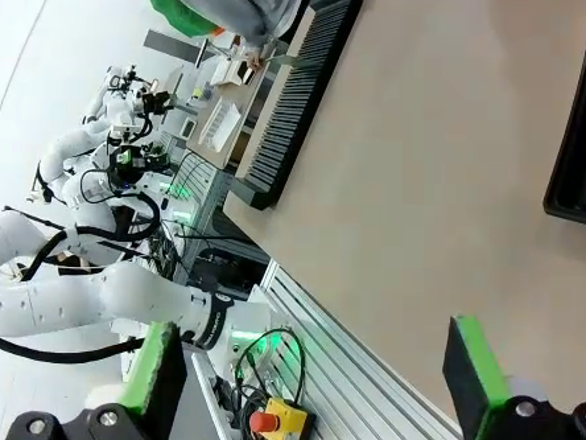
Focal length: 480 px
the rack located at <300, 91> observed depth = 91 centimetres
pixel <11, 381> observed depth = 329 centimetres
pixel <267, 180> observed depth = 89 centimetres
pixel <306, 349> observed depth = 91 centimetres
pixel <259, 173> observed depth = 94 centimetres
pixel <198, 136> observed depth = 244 centimetres
